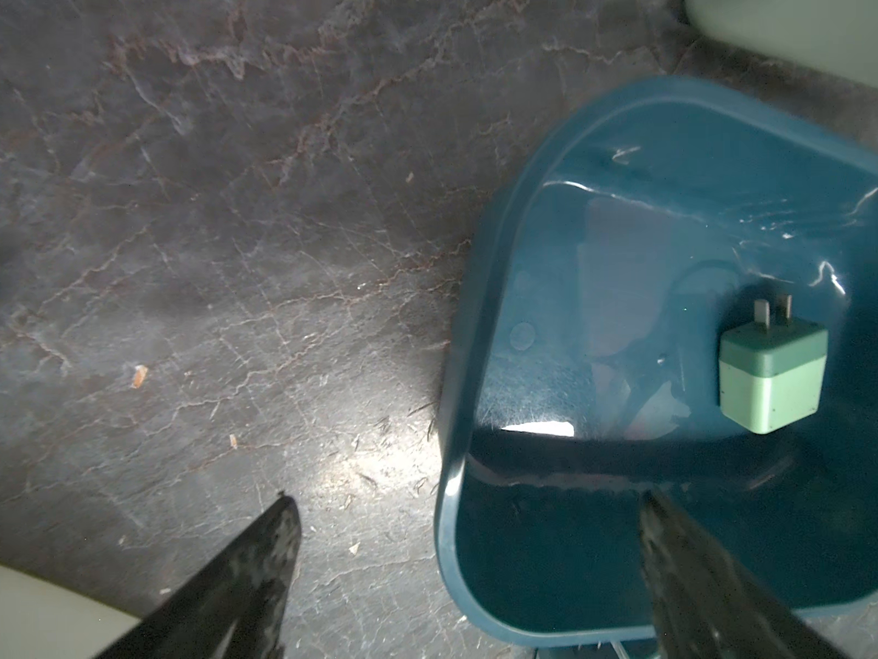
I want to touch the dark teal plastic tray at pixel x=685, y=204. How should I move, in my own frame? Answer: Relative to the gripper's fingertips, the dark teal plastic tray is positioned 9.9cm right, 5.7cm up and 10.8cm forward.
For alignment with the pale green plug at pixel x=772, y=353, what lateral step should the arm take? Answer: The lateral offset of the pale green plug at pixel x=772, y=353 from the gripper fingertips is 14.5cm right.
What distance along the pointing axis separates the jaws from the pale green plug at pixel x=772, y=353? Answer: Looking down the gripper's axis, the fingertips are behind the pale green plug at pixel x=772, y=353 by 8.6cm.
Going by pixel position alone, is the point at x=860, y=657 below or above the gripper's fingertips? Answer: In the shot, the point at x=860, y=657 is below the gripper's fingertips.
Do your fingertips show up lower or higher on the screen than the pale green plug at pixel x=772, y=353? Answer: The fingertips are lower in the shot.
